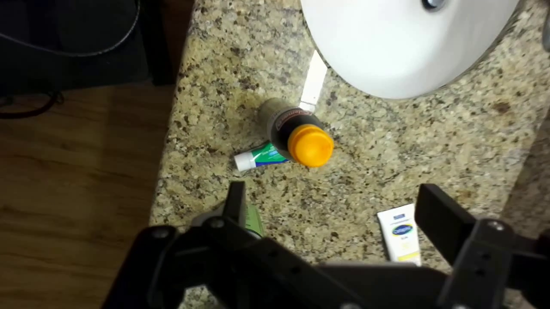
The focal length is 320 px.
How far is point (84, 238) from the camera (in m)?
1.285
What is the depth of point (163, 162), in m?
0.437
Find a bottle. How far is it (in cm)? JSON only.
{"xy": [302, 143], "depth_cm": 25.1}
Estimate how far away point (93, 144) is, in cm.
119.2
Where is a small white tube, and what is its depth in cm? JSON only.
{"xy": [400, 230], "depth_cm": 50.5}
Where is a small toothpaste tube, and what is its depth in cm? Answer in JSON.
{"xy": [264, 156], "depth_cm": 42.9}
